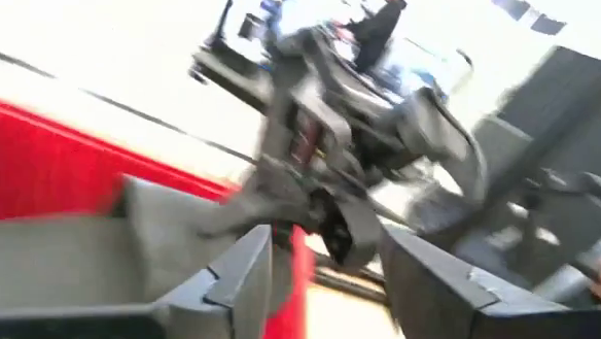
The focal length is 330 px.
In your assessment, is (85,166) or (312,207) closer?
(312,207)

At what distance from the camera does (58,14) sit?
273.9cm

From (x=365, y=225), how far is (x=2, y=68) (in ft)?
8.216

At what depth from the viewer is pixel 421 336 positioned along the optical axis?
0.079 m

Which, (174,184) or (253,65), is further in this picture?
(253,65)

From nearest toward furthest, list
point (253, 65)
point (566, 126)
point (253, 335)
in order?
point (253, 335) → point (566, 126) → point (253, 65)

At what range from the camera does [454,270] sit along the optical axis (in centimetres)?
7.3

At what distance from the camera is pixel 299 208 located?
277 mm

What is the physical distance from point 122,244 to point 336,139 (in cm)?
35.1

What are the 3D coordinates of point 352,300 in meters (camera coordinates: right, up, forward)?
(0.106, -0.267, 0.673)

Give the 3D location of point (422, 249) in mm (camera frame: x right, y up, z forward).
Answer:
(31, -21, 86)

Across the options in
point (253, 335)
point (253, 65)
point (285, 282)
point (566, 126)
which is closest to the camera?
point (253, 335)

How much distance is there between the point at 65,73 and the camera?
2141 mm

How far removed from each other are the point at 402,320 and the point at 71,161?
458mm

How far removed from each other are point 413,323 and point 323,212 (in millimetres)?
207

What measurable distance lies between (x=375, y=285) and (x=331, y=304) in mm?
130

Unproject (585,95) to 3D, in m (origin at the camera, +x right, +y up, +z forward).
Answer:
(0.396, 0.103, 0.466)

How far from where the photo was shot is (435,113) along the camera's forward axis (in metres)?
0.302

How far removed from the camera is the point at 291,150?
276 millimetres

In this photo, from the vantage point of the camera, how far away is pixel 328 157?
0.861ft

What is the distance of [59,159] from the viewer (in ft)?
1.351

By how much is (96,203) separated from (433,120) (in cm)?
43.4

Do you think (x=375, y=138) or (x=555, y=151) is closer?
(x=375, y=138)
